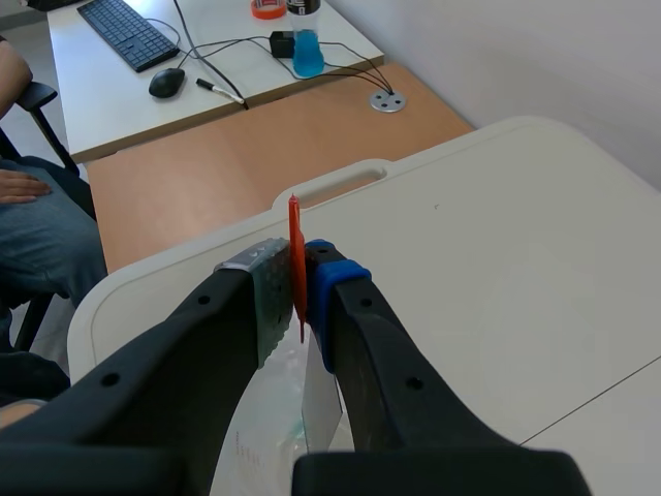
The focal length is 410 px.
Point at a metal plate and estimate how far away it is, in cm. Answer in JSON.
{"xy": [384, 102], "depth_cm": 84.0}
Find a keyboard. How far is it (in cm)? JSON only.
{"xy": [131, 36], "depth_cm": 98.7}
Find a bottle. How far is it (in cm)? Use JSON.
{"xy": [306, 28], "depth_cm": 84.4}
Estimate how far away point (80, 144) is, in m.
0.785
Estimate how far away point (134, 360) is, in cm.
6.8
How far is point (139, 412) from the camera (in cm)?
6.2
